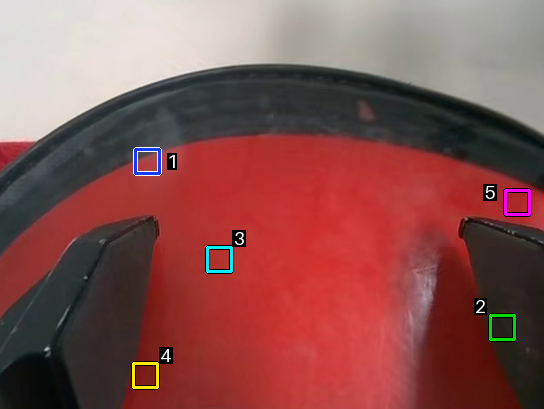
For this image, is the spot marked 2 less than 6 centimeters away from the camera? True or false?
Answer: false
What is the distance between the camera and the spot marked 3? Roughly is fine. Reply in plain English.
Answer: The distance from the camera to the spot marked 3 comes out to 11 centimeters.
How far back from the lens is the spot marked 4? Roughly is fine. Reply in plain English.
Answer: The z-distance from the camera to the spot marked 4 is 9 centimeters.
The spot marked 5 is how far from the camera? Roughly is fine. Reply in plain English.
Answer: The range from the camera to the spot marked 5 is 12 centimeters.
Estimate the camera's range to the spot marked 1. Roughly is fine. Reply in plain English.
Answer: The camera depth at the spot marked 1 is 13 centimeters.
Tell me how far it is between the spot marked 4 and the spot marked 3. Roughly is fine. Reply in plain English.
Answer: The vector from the spot marked 4 to the spot marked 3 has a length of 3 centimeters.
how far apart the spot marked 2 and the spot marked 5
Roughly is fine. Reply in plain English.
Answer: The Euclidean distance from the spot marked 2 to the spot marked 5 measures 4 centimeters.
